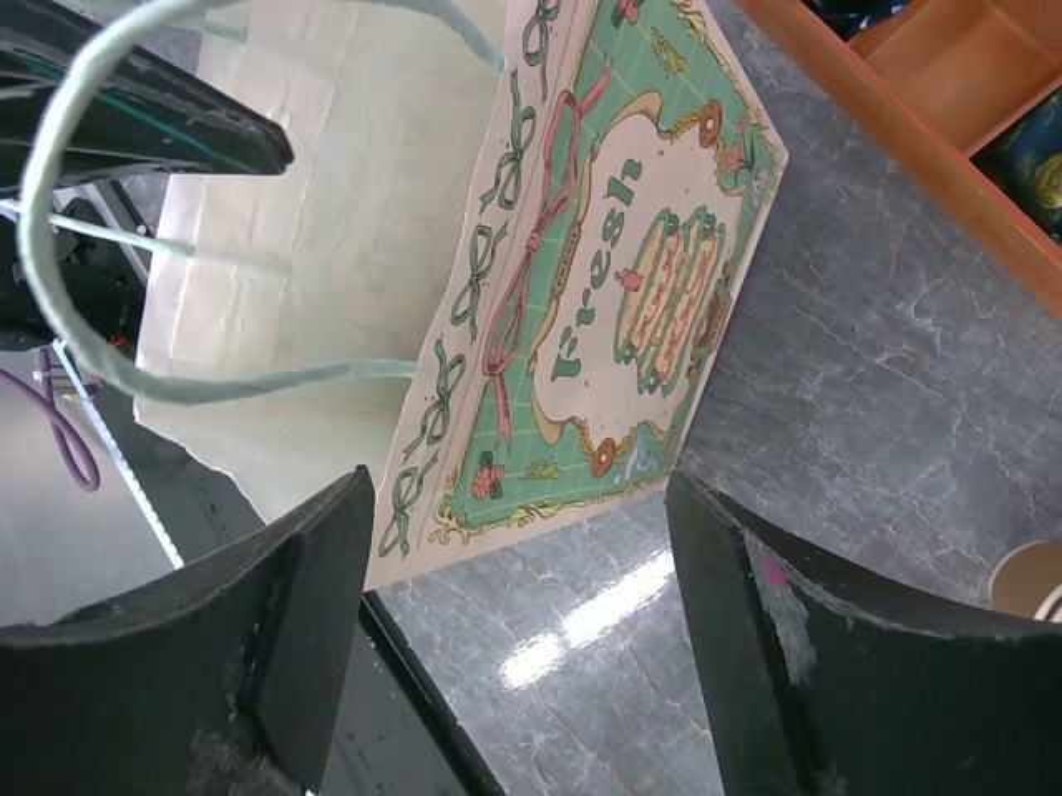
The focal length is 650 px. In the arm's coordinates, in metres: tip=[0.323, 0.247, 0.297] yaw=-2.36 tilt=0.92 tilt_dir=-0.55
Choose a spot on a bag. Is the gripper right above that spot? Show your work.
Bag: pixel (566, 335)
Spot straight below the gripper: (622, 451)
Offset right in the image ~ -0.005 m
Offset up in the image ~ 0.043 m
Image right, in the arm's axes = (cos(yaw), sin(yaw)) = (cos(-2.36), sin(-2.36)) = (-0.710, -0.704)
Image up, in the arm's axes = (-sin(yaw), cos(yaw)) = (0.704, -0.710)
Move = offset right * image right + offset up * image up = -0.005 * (-0.710, -0.704) + 0.043 * (0.704, -0.710) = (0.034, -0.027) m
Target = tip + move = (0.323, 0.247) + (0.034, -0.027) = (0.357, 0.220) m
Length of the move = sqrt(0.034**2 + (-0.027)**2) = 0.043 m
Lined up (within 0.02 m)? 0.043 >= 0.02, so no
